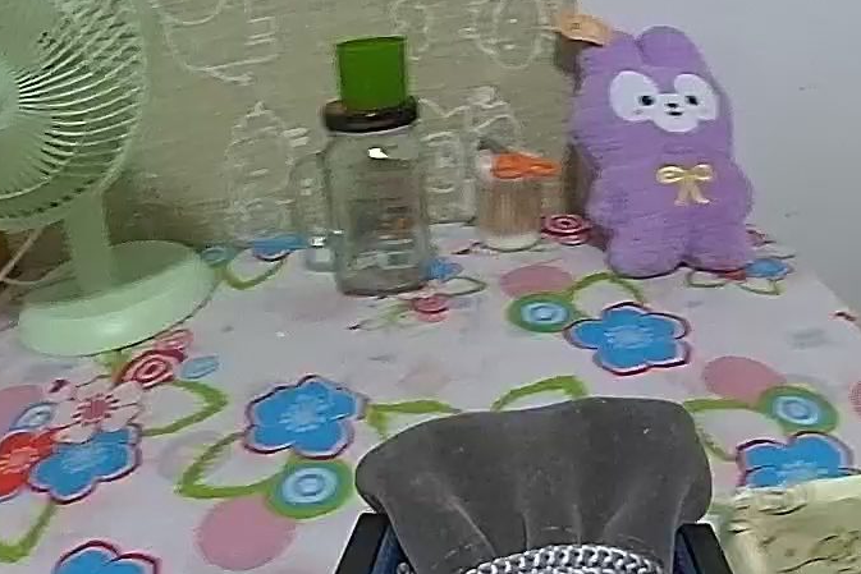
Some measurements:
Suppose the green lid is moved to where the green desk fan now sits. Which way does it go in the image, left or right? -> Left
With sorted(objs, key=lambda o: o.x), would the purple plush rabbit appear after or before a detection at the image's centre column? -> After
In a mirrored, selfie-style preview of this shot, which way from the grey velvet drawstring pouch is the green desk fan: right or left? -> Right
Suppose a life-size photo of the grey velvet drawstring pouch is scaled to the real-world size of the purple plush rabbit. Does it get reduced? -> No
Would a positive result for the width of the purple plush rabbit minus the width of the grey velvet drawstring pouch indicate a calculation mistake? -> No
